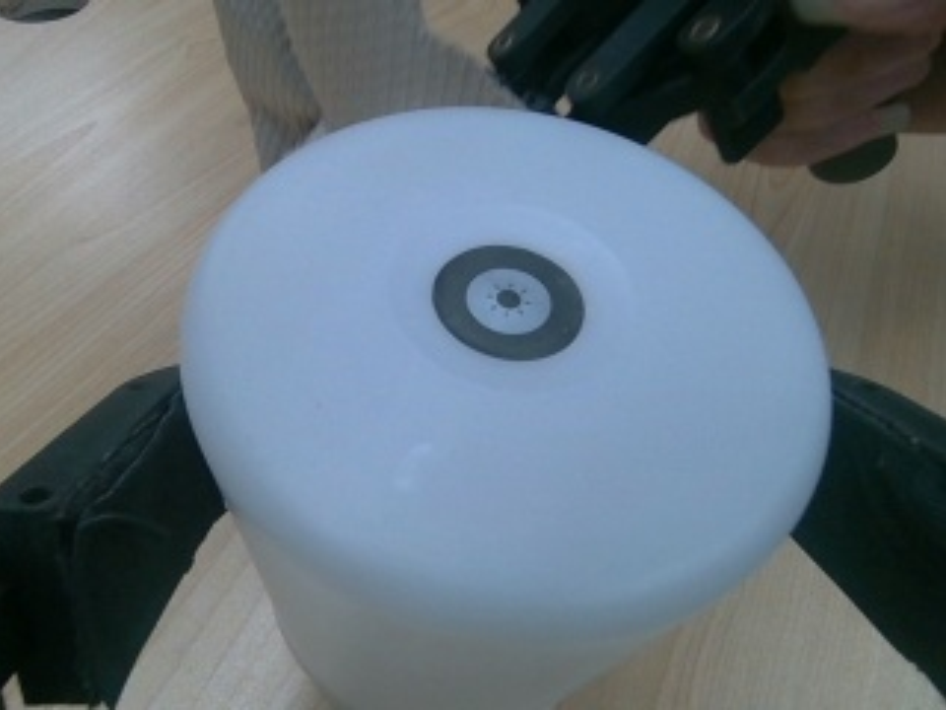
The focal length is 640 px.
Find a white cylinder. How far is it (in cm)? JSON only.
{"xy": [504, 368], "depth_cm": 6.6}
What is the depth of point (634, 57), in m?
0.120
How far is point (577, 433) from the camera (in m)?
0.062
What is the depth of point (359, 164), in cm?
8.2
